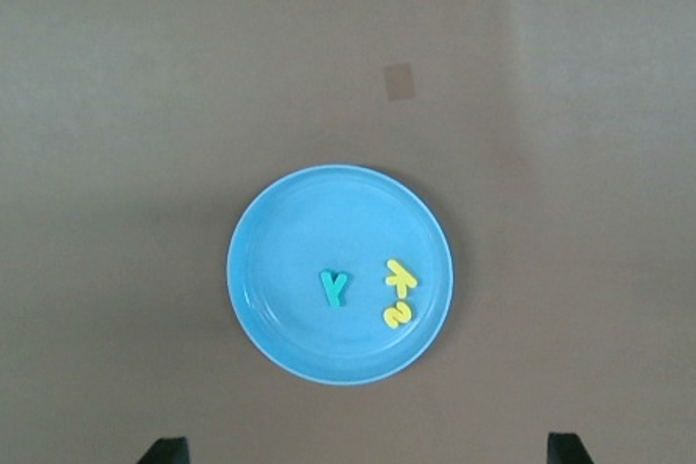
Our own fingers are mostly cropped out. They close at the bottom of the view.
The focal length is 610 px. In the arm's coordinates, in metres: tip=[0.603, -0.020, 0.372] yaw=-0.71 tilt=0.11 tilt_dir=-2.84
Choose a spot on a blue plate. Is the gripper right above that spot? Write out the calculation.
Blue plate: at (316, 242)
Going straight down, the gripper lands at: (421, 216)
Offset right in the picture ~ -0.095 m
Offset up in the picture ~ -0.025 m
Picture right, in the arm's axes = (cos(yaw), sin(yaw)) = (cos(-0.71), sin(-0.71)) = (0.758, -0.652)
Picture up, in the arm's axes = (-sin(yaw), cos(yaw)) = (0.652, 0.758)
Move = offset right * picture right + offset up * picture up = -0.095 * (0.758, -0.652) + (-0.025) * (0.652, 0.758) = (-0.088, 0.043) m
Goal = tip + move = (0.603, -0.020) + (-0.088, 0.043) = (0.515, 0.023) m
Length of the move = sqrt((-0.088)**2 + 0.043**2) = 0.098 m
Lined up (within 0.02 m)? 0.098 >= 0.02, so no
